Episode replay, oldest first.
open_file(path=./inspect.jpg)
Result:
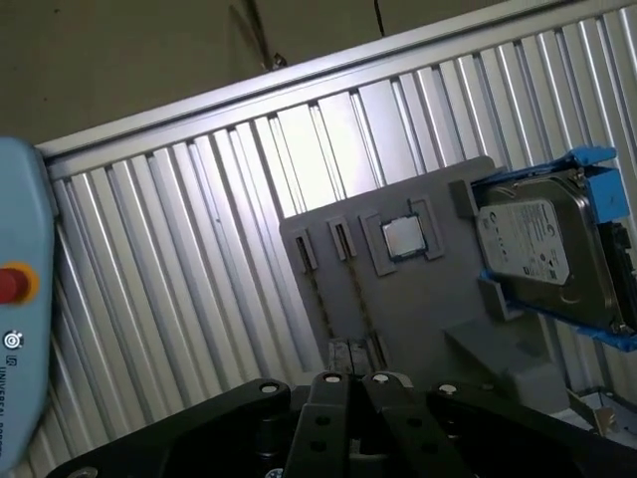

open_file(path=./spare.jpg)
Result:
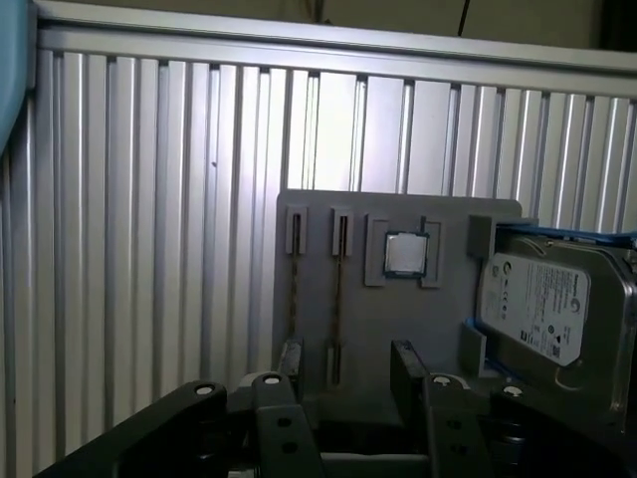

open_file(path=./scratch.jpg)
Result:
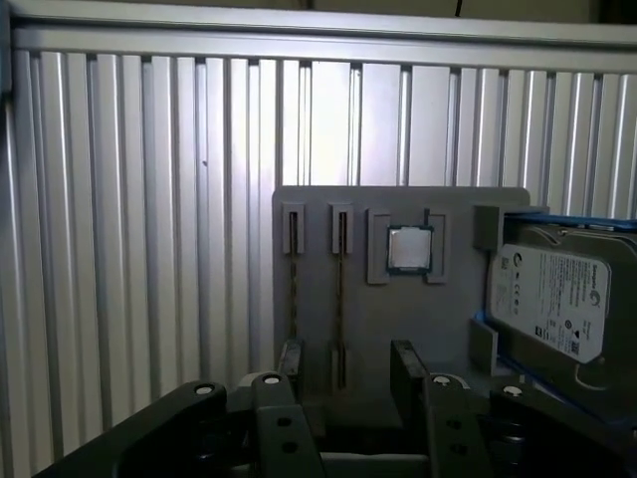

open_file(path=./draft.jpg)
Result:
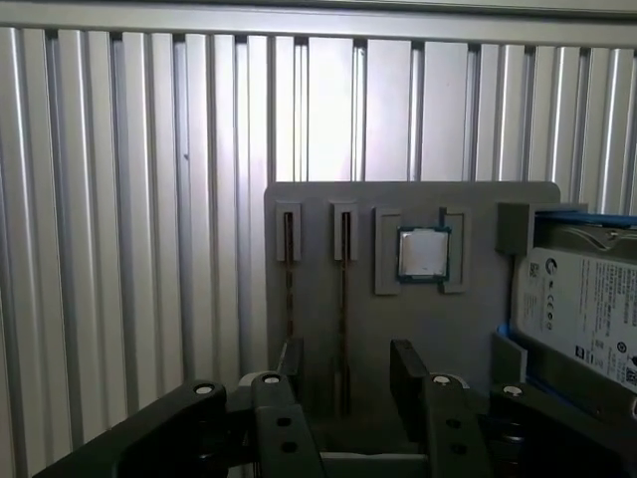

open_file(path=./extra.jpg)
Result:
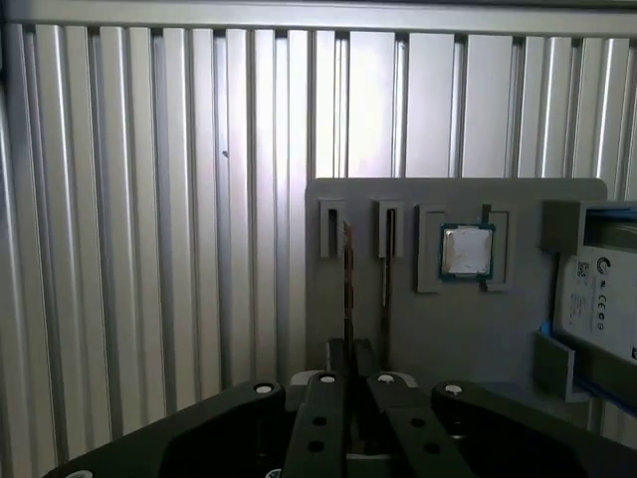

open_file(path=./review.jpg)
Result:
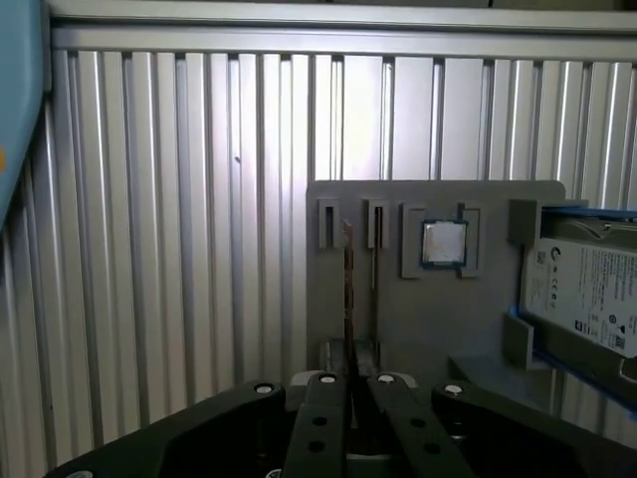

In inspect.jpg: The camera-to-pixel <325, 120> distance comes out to 361 mm.
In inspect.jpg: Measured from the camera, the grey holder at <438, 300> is 363 mm away.
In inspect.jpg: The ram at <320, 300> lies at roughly 359 mm from the camera.
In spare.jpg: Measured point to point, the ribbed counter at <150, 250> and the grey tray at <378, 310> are 194 mm apart.
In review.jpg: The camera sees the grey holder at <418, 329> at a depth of 316 mm.
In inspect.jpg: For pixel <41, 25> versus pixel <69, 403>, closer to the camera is pixel <69, 403>.
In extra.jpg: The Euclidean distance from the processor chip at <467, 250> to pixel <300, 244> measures 110 mm.
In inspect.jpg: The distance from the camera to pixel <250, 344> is 372 mm.
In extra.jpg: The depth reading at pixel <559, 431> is 85 mm.
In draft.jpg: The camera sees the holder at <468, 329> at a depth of 278 mm.
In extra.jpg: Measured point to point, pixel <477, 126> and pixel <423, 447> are 236 mm apart.
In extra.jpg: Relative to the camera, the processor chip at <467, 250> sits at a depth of 253 mm.
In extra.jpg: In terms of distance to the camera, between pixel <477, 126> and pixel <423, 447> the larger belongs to pixel <477, 126>.
